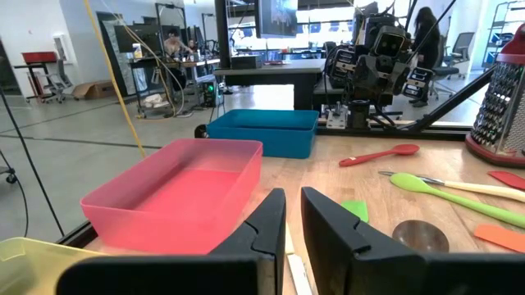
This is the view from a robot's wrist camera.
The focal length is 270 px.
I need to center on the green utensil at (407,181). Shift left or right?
right
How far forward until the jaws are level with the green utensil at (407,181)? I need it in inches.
roughly 12.6 inches
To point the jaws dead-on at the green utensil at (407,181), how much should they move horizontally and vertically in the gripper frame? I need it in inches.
right: 9.4 inches, down: 6.0 inches
